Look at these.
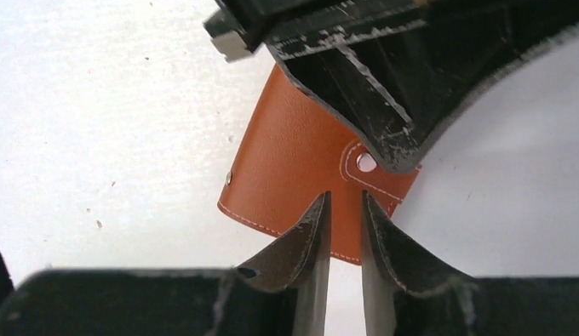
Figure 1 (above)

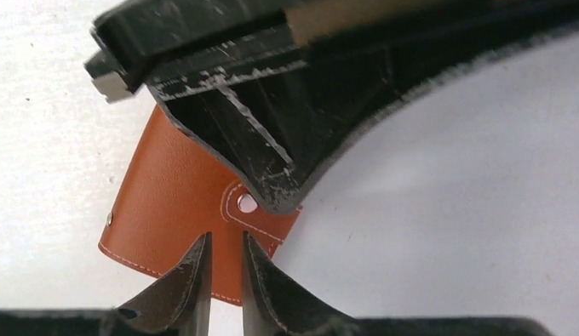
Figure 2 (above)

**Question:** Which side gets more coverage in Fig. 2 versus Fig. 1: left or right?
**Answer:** right

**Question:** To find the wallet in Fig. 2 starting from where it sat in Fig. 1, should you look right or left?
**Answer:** left

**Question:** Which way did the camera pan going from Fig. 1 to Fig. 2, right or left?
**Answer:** right

